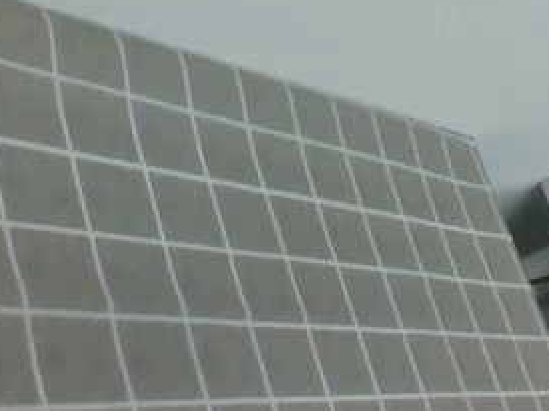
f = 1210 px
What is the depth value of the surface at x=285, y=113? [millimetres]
~752 mm
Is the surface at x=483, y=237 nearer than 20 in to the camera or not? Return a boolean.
False
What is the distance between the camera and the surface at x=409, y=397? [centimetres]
~72.4 cm
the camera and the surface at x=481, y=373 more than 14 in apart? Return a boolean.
True
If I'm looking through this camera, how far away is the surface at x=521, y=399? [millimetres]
~848 mm
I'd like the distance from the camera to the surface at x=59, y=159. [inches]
~22.1 in
